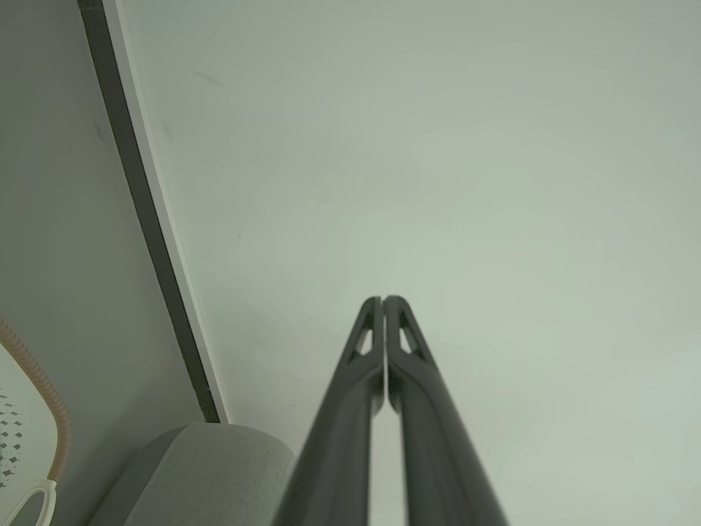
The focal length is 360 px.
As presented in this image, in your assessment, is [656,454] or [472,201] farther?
[656,454]

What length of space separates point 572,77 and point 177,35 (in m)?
0.628

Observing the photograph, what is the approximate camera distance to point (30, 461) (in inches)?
15.24

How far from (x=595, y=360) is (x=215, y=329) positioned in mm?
877

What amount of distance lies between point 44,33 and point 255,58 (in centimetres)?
29.1

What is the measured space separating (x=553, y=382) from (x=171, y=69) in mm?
1002

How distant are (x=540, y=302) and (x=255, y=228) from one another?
0.602 m

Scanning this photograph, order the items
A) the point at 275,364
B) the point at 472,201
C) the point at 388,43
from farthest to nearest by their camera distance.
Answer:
the point at 275,364 > the point at 472,201 > the point at 388,43

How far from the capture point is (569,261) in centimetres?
67.3

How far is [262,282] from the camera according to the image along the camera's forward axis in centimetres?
76.6

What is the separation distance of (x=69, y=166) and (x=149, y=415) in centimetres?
50.0

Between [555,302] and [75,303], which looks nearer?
[75,303]

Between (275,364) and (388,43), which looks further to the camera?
(275,364)

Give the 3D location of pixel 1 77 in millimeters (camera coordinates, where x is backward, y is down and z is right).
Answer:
(-463, -236, -442)

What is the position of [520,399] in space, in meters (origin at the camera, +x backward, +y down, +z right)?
(-0.835, 0.337, 0.420)

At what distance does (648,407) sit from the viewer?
80.5 centimetres

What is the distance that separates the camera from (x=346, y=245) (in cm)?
71.0

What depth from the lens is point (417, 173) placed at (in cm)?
63.6

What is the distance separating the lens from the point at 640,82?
53.2 cm

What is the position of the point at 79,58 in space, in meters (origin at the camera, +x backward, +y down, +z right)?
(-0.581, -0.322, -0.425)

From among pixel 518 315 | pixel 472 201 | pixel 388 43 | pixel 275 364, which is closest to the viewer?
pixel 388 43

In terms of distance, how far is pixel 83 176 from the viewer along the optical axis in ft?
1.961

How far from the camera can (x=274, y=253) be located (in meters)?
0.734
